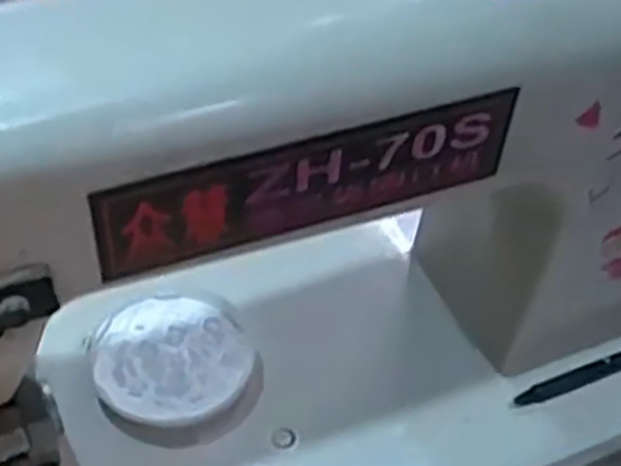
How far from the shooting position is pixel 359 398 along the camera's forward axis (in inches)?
19.19

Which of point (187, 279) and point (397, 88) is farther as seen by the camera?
point (187, 279)

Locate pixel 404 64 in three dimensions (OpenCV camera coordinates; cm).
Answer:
(3.3, -6.0, 32.1)

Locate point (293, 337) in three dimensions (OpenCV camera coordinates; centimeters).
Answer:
(-1.1, 6.1, 51.1)

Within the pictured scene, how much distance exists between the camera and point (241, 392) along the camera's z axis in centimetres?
48.4

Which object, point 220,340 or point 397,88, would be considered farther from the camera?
point 220,340

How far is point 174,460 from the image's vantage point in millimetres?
453

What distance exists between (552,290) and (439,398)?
9.0 cm

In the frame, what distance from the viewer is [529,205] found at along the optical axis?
43.6 centimetres

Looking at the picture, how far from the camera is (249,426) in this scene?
471 millimetres

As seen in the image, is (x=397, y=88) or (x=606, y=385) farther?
(x=606, y=385)

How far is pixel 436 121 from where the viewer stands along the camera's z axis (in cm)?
33.2

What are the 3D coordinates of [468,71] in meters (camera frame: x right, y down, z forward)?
(0.057, -0.058, 0.327)

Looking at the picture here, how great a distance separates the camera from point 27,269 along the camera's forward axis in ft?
0.965

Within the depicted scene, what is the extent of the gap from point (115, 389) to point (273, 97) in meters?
0.233

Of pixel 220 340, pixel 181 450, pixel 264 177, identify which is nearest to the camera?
pixel 264 177

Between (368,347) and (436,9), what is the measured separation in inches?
9.31

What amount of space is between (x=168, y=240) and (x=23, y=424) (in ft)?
0.427

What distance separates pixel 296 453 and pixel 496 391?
4.72 inches

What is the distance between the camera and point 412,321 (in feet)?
1.731

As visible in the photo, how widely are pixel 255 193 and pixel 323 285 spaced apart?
231 millimetres

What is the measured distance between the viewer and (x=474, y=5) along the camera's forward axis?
0.327 meters

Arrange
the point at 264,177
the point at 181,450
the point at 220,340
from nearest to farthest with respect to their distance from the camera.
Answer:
the point at 264,177 < the point at 181,450 < the point at 220,340
